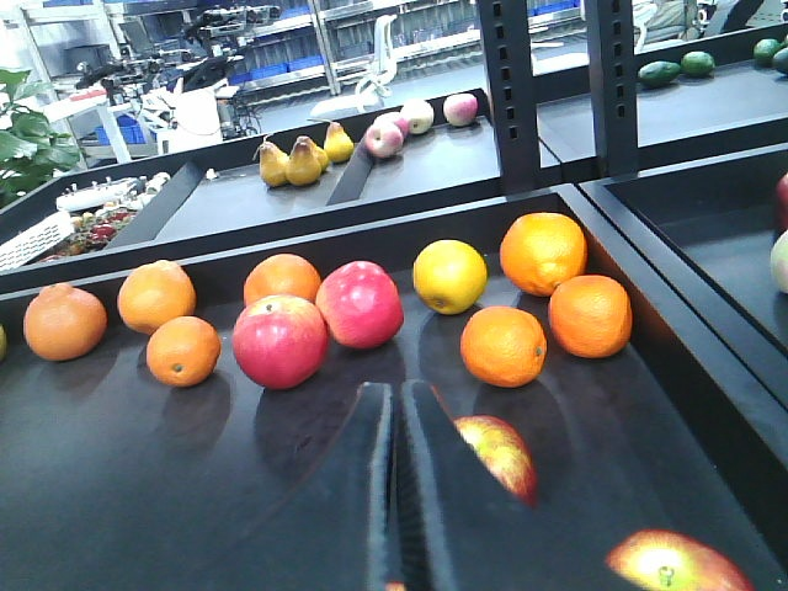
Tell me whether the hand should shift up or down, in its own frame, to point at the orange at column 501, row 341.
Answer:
down
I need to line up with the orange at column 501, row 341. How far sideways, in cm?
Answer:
right 9.8
